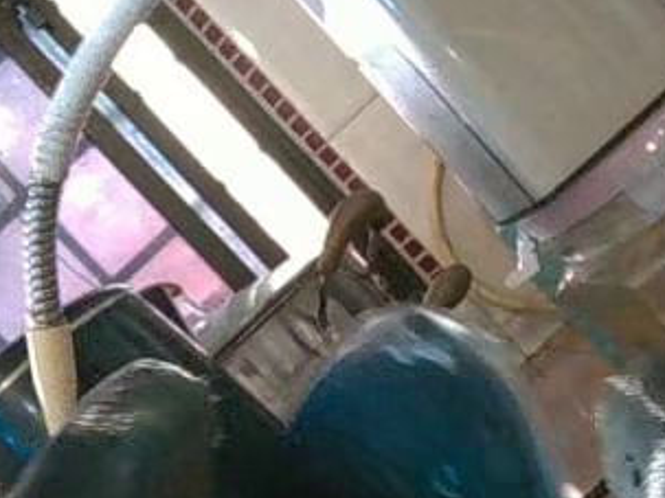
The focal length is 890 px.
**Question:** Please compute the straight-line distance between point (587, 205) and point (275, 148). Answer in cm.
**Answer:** around 68.5 cm

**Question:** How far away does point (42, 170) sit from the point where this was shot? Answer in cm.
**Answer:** around 34.0 cm

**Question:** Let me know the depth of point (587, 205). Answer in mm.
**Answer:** around 361 mm

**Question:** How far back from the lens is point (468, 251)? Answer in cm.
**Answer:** around 85.2 cm

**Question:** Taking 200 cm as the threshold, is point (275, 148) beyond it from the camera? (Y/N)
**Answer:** N

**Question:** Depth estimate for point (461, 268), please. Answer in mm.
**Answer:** around 601 mm

